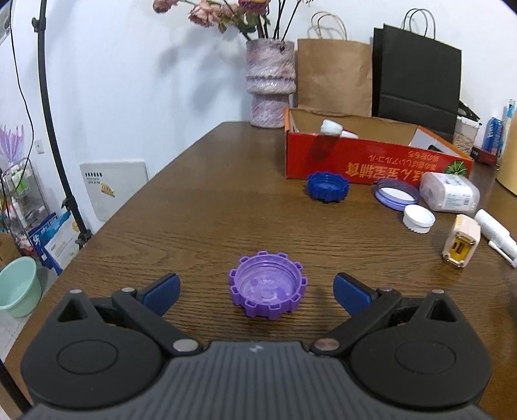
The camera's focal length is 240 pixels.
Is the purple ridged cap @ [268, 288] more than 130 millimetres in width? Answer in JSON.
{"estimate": false}
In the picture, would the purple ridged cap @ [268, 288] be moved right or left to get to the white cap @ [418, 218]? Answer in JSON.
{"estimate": "right"}
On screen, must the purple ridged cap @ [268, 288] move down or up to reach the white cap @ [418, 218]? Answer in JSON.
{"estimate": "up"}
